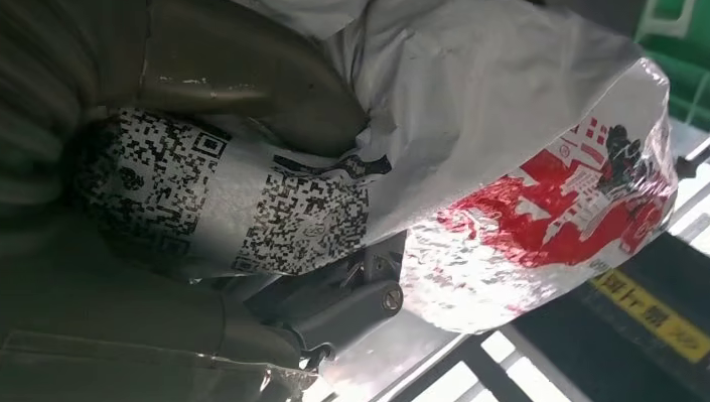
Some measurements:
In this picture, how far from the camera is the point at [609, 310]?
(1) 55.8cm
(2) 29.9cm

(2)

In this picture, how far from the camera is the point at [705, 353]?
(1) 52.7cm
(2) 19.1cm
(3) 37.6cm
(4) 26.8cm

(4)

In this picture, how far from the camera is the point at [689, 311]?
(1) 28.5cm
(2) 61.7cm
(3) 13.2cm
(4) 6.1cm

(1)

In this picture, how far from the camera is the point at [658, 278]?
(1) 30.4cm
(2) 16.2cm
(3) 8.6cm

(1)

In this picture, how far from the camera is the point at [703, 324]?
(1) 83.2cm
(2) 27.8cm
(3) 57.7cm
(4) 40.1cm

(2)

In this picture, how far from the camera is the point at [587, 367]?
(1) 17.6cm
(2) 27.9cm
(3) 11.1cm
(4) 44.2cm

(2)

